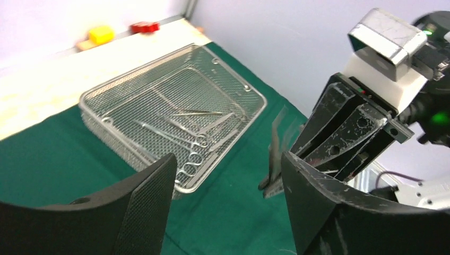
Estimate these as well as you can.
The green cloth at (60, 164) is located 35.0 cm from the end effector's fingertips.
